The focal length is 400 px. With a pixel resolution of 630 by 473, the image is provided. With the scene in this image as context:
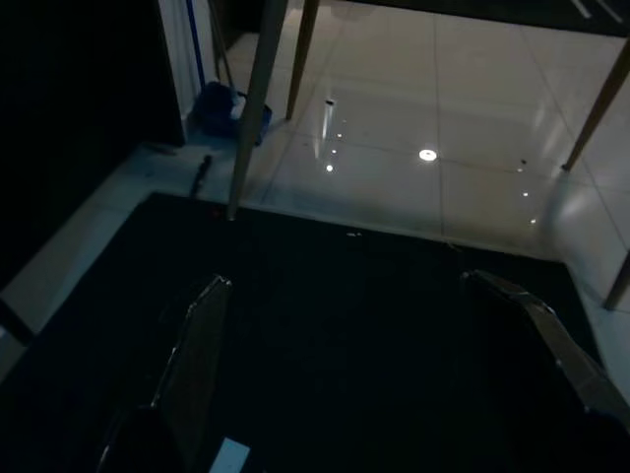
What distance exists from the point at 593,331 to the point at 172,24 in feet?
4.664

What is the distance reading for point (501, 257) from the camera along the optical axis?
1138 mm

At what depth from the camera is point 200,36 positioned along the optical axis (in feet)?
4.515

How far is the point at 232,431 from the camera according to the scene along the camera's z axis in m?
0.783

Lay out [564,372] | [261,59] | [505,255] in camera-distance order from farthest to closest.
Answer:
[505,255]
[261,59]
[564,372]

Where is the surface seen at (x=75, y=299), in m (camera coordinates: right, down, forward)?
(-0.582, 0.155, 0.958)

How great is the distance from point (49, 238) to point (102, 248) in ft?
0.480

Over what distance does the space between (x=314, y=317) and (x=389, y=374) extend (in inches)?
8.38

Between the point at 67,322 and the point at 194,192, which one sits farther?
the point at 194,192

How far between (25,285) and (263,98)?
73.4 cm

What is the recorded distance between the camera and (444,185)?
4.460 ft

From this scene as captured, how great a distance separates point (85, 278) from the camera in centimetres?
99.8

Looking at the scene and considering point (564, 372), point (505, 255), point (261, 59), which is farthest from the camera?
point (505, 255)

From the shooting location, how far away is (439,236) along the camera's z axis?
118.5 cm

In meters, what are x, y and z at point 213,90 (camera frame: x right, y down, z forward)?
(-0.386, -0.523, 1.466)

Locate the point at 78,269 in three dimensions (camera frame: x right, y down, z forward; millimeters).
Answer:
(-609, 89, 1015)

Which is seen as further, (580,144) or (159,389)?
(580,144)

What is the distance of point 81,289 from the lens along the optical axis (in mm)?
976

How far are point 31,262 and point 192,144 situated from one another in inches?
24.63

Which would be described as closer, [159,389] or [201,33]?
[159,389]

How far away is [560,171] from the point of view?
1.458 m

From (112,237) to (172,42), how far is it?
0.611 metres

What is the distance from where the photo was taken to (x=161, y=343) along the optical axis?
7.6 centimetres
